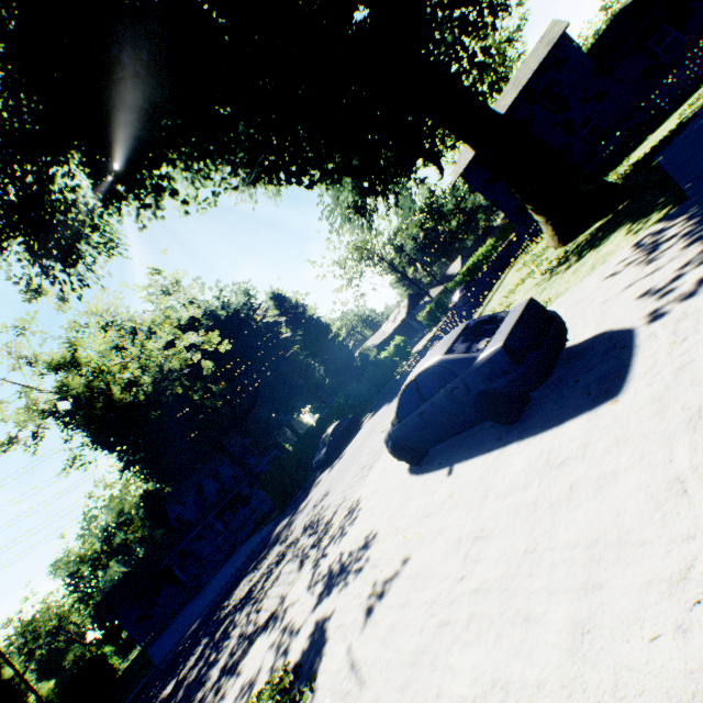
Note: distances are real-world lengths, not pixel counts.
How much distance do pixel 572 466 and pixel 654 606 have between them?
169cm

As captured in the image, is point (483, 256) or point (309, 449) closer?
point (309, 449)

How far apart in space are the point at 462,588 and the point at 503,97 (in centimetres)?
3557

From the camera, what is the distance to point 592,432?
3.89 m

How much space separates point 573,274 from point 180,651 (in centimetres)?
2122

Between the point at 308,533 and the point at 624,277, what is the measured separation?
11427 mm

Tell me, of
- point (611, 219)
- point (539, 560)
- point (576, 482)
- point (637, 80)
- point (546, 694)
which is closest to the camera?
point (546, 694)

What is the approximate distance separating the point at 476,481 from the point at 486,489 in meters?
0.40

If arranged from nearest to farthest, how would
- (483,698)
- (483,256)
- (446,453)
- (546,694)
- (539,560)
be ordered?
(546,694) < (483,698) < (539,560) < (446,453) < (483,256)

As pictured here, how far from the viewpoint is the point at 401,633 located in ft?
13.0

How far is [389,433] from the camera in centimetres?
812

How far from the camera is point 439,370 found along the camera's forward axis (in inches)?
247

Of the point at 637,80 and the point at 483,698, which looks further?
the point at 637,80

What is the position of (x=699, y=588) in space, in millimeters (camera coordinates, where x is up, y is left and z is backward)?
(-1373, -2017, -2039)

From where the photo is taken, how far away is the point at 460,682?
2850mm

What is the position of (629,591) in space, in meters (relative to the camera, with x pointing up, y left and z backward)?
(-1.59, -1.85, -2.33)

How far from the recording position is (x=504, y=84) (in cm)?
4388

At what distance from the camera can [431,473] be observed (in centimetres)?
699

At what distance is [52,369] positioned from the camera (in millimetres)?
21203

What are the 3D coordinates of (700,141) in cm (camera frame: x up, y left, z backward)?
(568, -942, -949)

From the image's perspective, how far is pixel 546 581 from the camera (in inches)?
115

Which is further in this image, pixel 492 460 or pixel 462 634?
pixel 492 460

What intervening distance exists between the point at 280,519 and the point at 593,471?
903 inches
